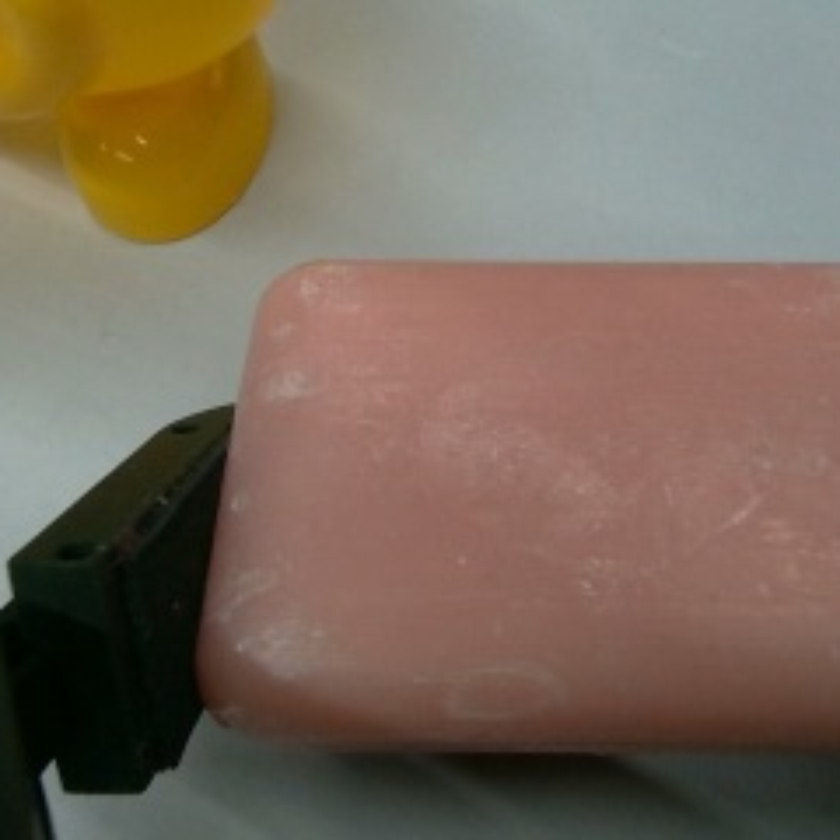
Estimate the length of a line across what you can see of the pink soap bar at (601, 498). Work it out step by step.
Real span ≈ 4.6 cm
Endpoints: (599, 750), (603, 267)
Span in the image = √((603 - 599)² + (750 - 267)²) = 483 px
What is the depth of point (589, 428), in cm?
7.1
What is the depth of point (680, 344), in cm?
7.5
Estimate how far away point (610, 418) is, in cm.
7.1
